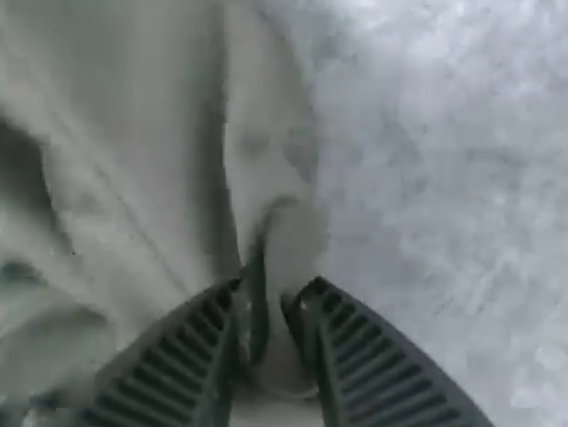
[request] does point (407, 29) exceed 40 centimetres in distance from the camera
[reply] No.
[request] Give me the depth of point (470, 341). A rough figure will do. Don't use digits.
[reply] Nineteen centimetres.
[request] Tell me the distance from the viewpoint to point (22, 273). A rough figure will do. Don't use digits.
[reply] Seventeen centimetres.
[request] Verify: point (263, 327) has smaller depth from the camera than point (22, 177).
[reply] Yes.
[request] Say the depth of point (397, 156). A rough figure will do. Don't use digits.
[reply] Seventeen centimetres.
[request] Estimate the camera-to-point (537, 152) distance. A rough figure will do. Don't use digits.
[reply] Eighteen centimetres.
